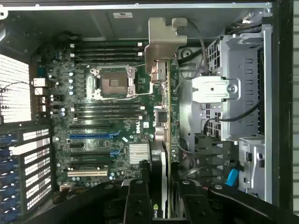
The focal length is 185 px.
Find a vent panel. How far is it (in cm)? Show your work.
Pixel: (13, 88)
Edge pixels: (13, 58), (16, 121)
Apparent size = √((16 − 13)² + (121 − 58)²) = 63 px
True size ≈ 11.1 cm
Distance from the camera = focal length × true size ÷ apparent size = 185 × 11.1 ÷ 63 = 32.6 cm
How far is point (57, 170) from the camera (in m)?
0.406
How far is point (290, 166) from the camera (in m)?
0.270
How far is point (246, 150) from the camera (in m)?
0.325
